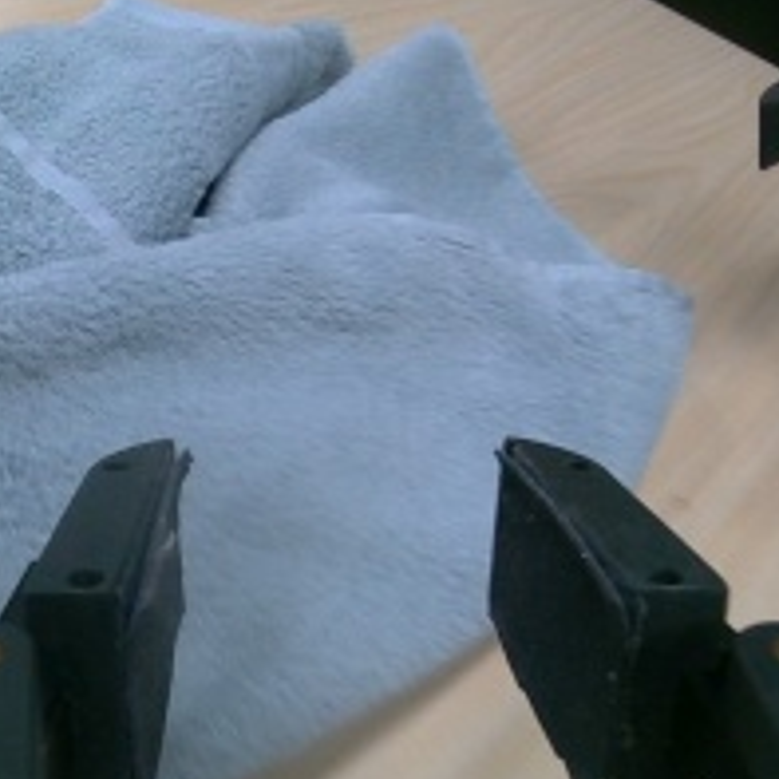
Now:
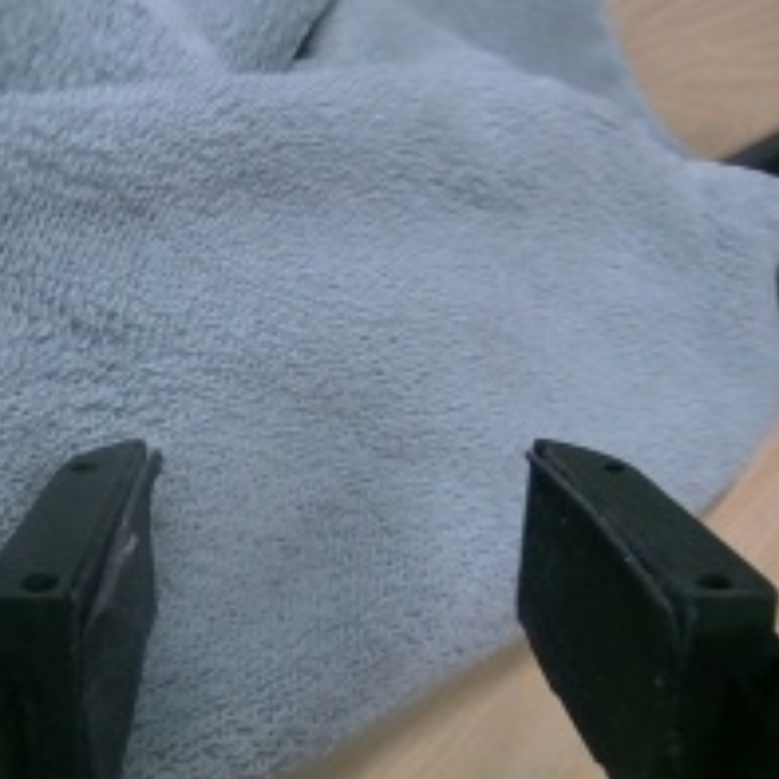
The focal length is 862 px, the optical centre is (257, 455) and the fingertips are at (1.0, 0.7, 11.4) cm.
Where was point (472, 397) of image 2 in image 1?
[331, 492]
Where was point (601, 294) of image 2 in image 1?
[464, 392]
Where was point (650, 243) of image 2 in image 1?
[510, 343]
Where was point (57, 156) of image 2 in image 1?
out of view
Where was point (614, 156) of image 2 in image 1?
[473, 272]
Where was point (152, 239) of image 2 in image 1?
[46, 394]
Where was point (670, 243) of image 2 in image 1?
[529, 342]
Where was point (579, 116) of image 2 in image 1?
[436, 243]
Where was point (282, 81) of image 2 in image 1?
[161, 252]
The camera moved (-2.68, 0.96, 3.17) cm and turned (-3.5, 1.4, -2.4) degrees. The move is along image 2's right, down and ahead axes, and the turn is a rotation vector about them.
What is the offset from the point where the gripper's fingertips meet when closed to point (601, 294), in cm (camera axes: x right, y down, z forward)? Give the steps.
Match in image 1: (464, 392)
Lens distortion: small
With the camera's turn undone = (464, 392) rotated by (3.5, -1.4, 2.4) degrees = (447, 348)
Shift in x = 447 − 601 = -154 px
Pixels from centre = 447 − 257 = 190 px
Depth = (focal length × move right − pixels from centre × move ahead) / shift = (862 × (-2.68) − 190 × 3.17) / (-154) = (-2310.16 − 602.3) / (-154) = -2912.46 / (-154) = 18.9 cm
Right of the camera = (x − centre x) × depth / focal length = (601 − 257) × 18.9 / 862 = 7.5 cm
Down from the camera = (y − centre y) × depth / focal length = (294 − 455) × 18.9 / 862 = -3.5 cm
Offset = (right, down, depth) − fingertips = (7.5, -3.5, 18.9) − (1.0, 0.7, 11.4) = (6.5, -4.2, 7.5) cm
Between the fingers? no
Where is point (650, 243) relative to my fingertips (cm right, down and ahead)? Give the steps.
Match in image 1: (510, 343)
Lens distortion: small
With the camera's turn undone = (510, 343) rotated by (3.5, -1.4, 2.4) degrees = (495, 300)
Shift in x = 495 − 650 = -155 px
Pixels from centre = 495 − 257 = 238 px
Depth = (focal length × move right − pixels from centre × move ahead) / shift = (862 × (-2.68) − 238 × 3.17) / (-155) = (-2310.16 − 754.46) / (-155) = -3064.62 / (-155) = 19.8 cm
Right of the camera = (x − centre x) × depth / focal length = (650 − 257) × 19.8 / 862 = 9.0 cm
Down from the camera = (y − centre y) × depth / focal length = (243 − 455) × 19.8 / 862 = -4.9 cm
Offset = (right, down, depth) − fingertips = (9.0, -4.9, 19.8) − (1.0, 0.7, 11.4) = (8.0, -5.6, 8.4) cm
Between the fingers? no
